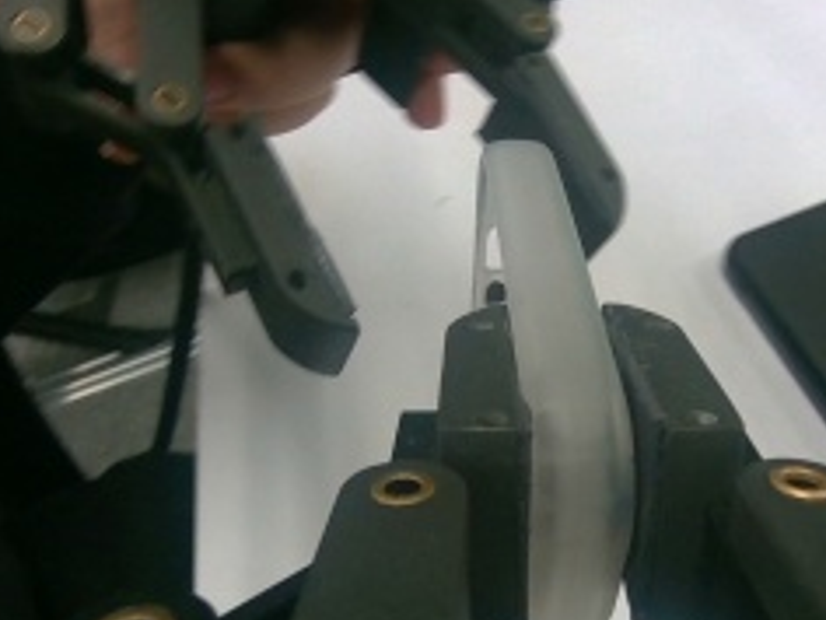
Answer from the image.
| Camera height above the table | 23.2cm |
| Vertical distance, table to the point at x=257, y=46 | 15.6cm |
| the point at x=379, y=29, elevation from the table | 14.8cm |
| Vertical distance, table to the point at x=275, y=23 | 15.8cm |
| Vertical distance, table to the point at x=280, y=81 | 14.7cm |
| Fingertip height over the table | 13.9cm |
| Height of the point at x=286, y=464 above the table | 0.0cm |
